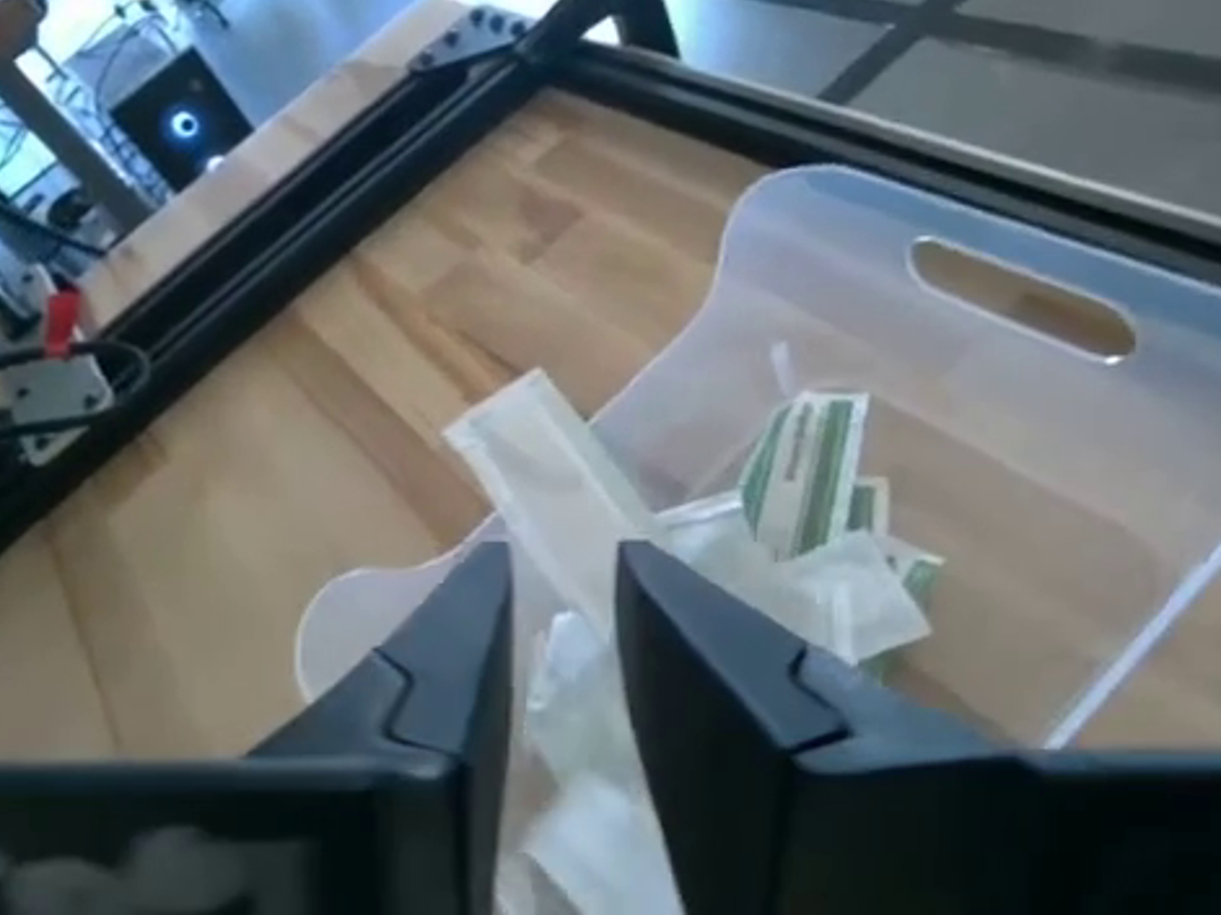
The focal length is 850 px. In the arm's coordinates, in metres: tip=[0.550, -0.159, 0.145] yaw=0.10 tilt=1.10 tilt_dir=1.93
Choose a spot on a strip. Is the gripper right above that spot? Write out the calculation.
Strip: pixel (569, 511)
Spot straight below the gripper: (804, 850)
Offset right in the picture ≈ -0.036 m
Offset up in the picture ≈ 0.079 m
Picture right, in the arm's axes = (cos(yaw), sin(yaw)) = (cos(0.10), sin(0.10)) = (0.995, 0.100)
Picture up, in the arm's axes = (-sin(yaw), cos(yaw)) = (-0.100, 0.995)
Move = offset right × picture right + offset up × picture up = -0.036 × (0.995, 0.100) + 0.079 × (-0.100, 0.995) = (-0.044, 0.075) m
Goal = tip + move = (0.550, -0.159) + (-0.044, 0.075) = (0.506, -0.084) m
Distance to move = √((-0.044)² + 0.075²) = 0.087 m
Lined up (within 0.02 m)? 0.087 ≥ 0.02, so no
